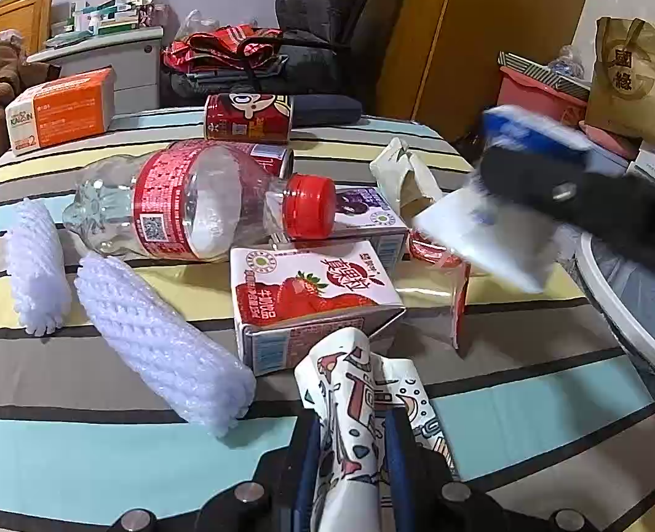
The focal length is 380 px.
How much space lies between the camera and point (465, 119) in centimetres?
97.8

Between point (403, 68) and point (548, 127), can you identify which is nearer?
point (548, 127)

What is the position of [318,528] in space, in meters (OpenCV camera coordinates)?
(-0.003, 0.064, 0.077)

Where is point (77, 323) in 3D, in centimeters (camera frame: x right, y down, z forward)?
(-13.1, 2.5, 16.5)

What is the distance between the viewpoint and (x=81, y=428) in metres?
0.12

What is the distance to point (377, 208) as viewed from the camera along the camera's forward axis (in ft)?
0.72

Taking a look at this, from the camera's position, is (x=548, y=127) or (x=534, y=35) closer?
(x=548, y=127)

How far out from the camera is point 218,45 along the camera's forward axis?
748mm

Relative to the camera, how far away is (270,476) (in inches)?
3.15

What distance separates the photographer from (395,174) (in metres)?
0.26

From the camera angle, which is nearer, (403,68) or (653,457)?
(653,457)

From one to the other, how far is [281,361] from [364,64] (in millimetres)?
1046

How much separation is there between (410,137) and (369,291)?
352 mm

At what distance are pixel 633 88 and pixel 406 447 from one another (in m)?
0.94

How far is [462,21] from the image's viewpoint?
0.76 metres

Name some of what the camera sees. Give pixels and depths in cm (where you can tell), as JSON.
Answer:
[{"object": "red can", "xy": [249, 117], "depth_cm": 33.4}, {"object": "strawberry milk carton", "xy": [307, 299], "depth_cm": 15.8}, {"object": "crushed patterned paper cup", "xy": [350, 452], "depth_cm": 9.6}, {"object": "red cap", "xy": [310, 207], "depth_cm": 16.2}, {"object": "paper bag", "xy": [646, 77]}]

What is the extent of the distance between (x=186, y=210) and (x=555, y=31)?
4.045 ft

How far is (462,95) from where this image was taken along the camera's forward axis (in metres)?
0.92
